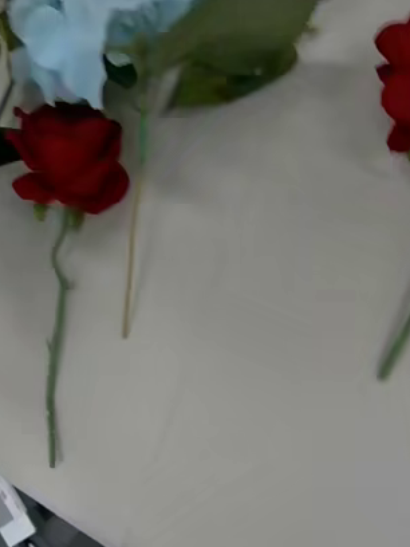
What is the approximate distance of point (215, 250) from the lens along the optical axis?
389 mm

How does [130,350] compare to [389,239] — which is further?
[130,350]

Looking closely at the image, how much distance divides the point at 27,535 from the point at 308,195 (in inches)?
58.53

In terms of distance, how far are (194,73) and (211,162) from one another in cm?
6.2

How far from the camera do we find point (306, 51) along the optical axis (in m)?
0.354

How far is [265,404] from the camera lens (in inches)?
15.07

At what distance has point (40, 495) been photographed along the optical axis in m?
0.472

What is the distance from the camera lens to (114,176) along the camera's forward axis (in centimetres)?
40.3

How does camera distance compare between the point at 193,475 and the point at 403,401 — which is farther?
the point at 193,475

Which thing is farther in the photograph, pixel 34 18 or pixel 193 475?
pixel 193 475

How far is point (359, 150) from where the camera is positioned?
0.346 metres

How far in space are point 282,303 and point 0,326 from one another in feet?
0.859

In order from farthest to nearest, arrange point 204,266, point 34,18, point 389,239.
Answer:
point 204,266 > point 389,239 > point 34,18

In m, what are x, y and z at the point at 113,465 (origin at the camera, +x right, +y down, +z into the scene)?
(-0.078, 0.163, 0.439)

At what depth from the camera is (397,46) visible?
0.281m

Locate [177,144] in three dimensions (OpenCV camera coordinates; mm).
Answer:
(-20, -96, 394)

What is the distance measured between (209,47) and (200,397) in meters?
0.248

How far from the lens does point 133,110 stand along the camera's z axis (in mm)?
405

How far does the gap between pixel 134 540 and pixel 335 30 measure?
421 mm

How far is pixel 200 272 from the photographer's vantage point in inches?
15.53

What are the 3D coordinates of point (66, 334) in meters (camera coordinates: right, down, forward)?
(-0.118, 0.052, 0.446)

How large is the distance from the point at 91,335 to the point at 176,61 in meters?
0.223

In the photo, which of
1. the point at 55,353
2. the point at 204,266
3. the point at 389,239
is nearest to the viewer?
the point at 389,239
